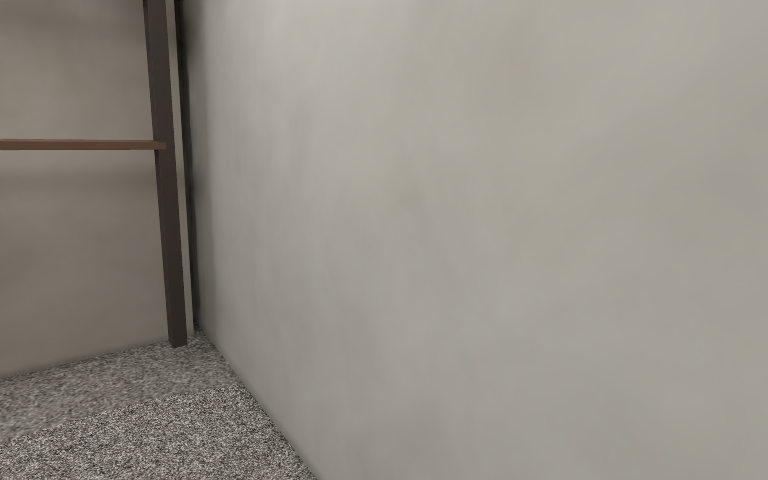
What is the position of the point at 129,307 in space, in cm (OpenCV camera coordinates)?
(-116.7, 30.9, 209.8)

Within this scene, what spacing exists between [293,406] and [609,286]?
121.2 centimetres

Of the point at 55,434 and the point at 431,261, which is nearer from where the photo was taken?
the point at 431,261

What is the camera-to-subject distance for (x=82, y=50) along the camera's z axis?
5.774 ft

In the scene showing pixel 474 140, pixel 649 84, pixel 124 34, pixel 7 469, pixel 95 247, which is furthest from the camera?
pixel 95 247

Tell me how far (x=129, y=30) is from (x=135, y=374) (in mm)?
1420

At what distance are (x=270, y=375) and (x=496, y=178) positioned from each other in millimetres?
1254

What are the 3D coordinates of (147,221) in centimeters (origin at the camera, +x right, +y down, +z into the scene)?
(-106.1, -8.3, 205.3)

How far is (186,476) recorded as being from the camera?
144.3cm

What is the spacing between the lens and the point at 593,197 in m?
0.630

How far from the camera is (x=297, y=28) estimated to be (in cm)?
121.9

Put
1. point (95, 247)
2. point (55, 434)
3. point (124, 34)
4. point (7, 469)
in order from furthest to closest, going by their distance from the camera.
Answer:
point (95, 247) > point (124, 34) > point (55, 434) > point (7, 469)

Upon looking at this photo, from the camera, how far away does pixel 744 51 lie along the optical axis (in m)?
0.481

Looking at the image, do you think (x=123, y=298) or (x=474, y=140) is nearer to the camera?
(x=474, y=140)

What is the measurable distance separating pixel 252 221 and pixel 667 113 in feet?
4.469

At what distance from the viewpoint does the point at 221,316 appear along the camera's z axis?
2.076 metres

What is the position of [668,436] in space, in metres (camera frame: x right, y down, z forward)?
(0.366, 0.253, 0.589)

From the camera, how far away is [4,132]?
1.682m

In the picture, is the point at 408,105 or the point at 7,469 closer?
the point at 408,105

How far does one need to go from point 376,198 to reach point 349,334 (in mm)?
385

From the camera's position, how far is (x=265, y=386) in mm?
1735

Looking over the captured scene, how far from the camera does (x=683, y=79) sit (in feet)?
1.733

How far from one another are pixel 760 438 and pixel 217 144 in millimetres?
1820
